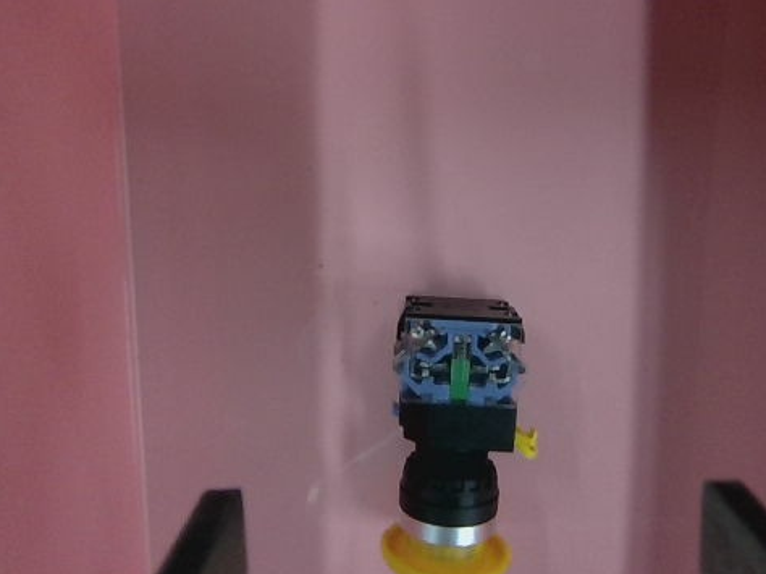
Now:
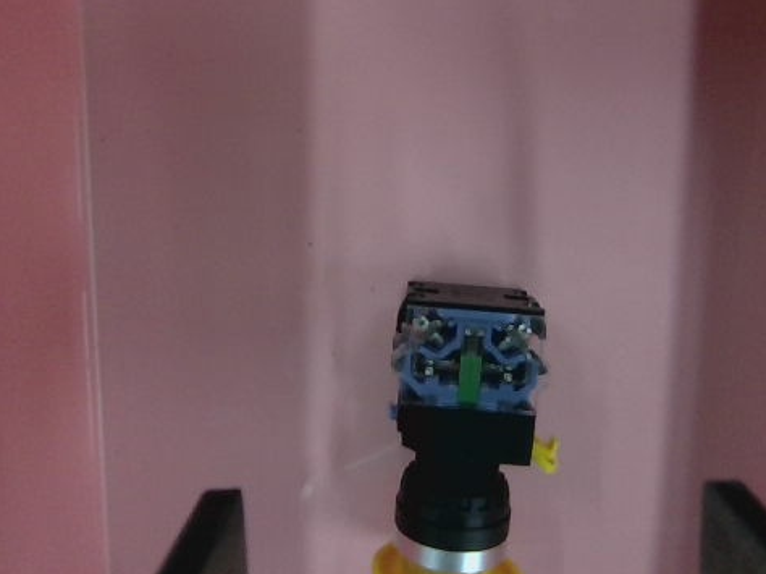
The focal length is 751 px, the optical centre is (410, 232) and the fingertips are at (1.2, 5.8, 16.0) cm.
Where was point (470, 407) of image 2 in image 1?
[461, 403]
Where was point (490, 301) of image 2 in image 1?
[476, 312]
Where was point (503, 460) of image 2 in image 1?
[490, 447]
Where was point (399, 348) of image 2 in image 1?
[400, 354]
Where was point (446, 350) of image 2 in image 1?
[439, 354]
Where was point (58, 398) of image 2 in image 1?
[107, 403]
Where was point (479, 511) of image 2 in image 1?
[471, 492]
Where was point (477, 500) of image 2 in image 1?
[469, 482]
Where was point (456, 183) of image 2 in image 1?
[445, 210]
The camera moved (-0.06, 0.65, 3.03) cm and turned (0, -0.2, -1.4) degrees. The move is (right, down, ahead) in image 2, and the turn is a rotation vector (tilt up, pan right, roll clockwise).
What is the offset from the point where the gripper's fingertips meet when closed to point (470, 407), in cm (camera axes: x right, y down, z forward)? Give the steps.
Same point in image 1: (461, 403)
Lens distortion: small
Without the rotation = (461, 403) rotated by (0, 0.2, 1.4) degrees = (459, 404)
Shift in x = 459 - 470 = -11 px
Pixels from centre = 459 - 410 = 49 px
Depth = (focal length × move right - pixels from centre × move ahead) / shift = (751 × (-0.06) - 49 × 3.03) / (-11) = (-45.06 - 148.47) / (-11) = -193.53 / (-11) = 17.6 cm
Right of the camera = (x - centre x) × depth / focal length = (470 - 410) × 17.6 / 751 = 1.4 cm
Down from the camera = (y - centre y) × depth / focal length = (407 - 232) × 17.6 / 751 = 4.1 cm
From the fingertips = (right, down, depth) - fingertips = (1.4, 4.1, 17.6) - (1.2, 5.8, 16.0) = (0.2, -1.7, 1.6) cm
If I closed now, would that point be between the fingertips? no
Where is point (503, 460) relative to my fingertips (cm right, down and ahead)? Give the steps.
Same point in image 1: (490, 447)
Lens distortion: small
Without the rotation = (490, 447) rotated by (0, 0.2, 1.4) degrees = (487, 449)
Shift in x = 487 - 503 = -16 px
Pixels from centre = 487 - 410 = 77 px
Depth = (focal length × move right - pixels from centre × move ahead) / shift = (751 × (-0.06) - 77 × 3.03) / (-16) = (-45.06 - 233.31) / (-16) = -278.37 / (-16) = 17.4 cm
Right of the camera = (x - centre x) × depth / focal length = (503 - 410) × 17.4 / 751 = 2.2 cm
Down from the camera = (y - centre y) × depth / focal length = (460 - 232) × 17.4 / 751 = 5.3 cm
From the fingertips = (right, down, depth) - fingertips = (2.2, 5.3, 17.4) - (1.2, 5.8, 16.0) = (1.0, -0.5, 1.4) cm
If I closed now, would that point be between the fingertips? maybe
